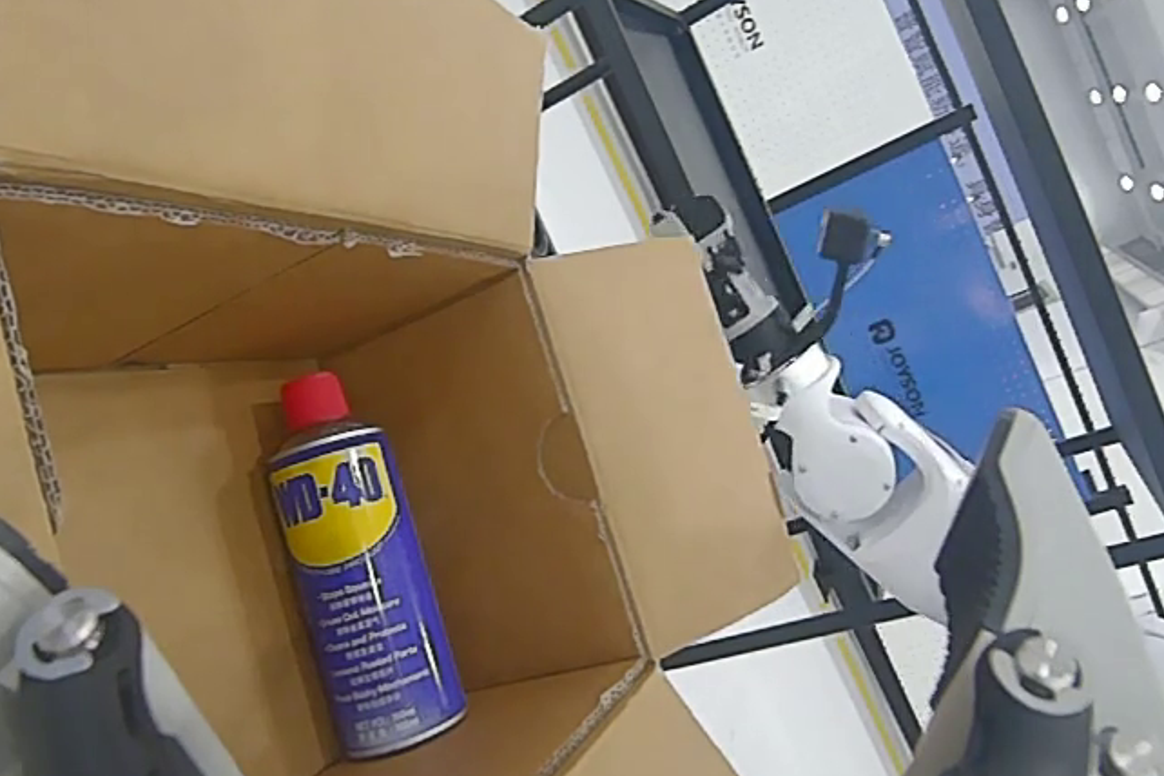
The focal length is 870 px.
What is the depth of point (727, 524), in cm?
51.5
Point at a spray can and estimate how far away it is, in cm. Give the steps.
Pixel: (341, 510)
Endpoints: (293, 579), (417, 544)
Span in pixels = sqrt((417 - 293)**2 + (579 - 544)**2) = 129 px
Physical span ~ 6.4 cm
Depth = focal length * physical span / span in pixels = 870 * 6.4 / 129 = 43.2 cm
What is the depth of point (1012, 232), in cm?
267.6
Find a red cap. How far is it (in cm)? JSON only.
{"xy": [309, 397], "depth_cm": 45.3}
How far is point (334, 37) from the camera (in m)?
0.317
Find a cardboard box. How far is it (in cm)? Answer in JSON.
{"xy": [252, 138], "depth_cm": 28.5}
